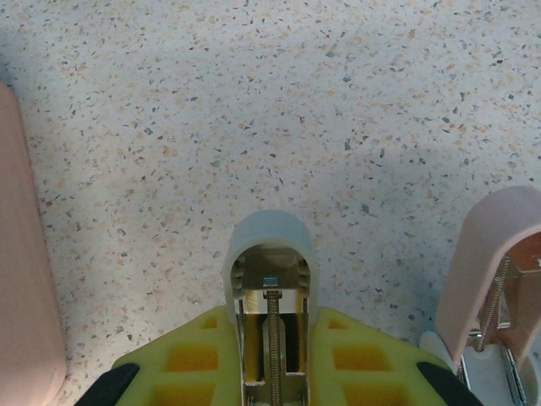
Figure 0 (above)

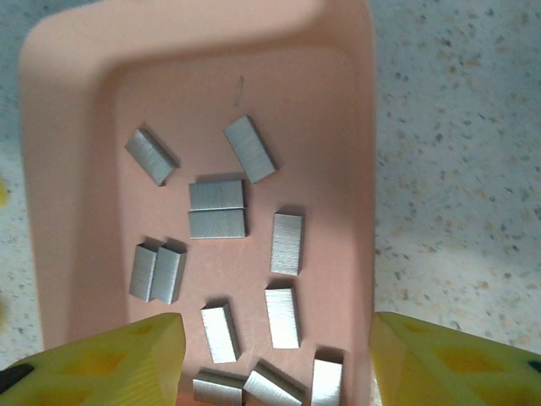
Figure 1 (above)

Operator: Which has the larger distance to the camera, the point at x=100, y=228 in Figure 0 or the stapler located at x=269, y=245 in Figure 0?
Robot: The point at x=100, y=228 in Figure 0.
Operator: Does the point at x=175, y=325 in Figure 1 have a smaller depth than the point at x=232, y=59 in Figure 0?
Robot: Yes.
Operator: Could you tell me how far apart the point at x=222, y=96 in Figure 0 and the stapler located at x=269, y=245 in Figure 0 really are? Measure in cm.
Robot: 11.5cm.
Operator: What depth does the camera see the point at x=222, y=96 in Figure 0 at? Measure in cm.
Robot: 16.8cm.
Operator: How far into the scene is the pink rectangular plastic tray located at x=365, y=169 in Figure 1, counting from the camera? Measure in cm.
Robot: 12.9cm.
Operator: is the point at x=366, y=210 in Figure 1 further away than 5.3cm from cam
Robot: Yes.
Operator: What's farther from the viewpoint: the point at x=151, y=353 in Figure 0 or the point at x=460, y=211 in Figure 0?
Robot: The point at x=460, y=211 in Figure 0.
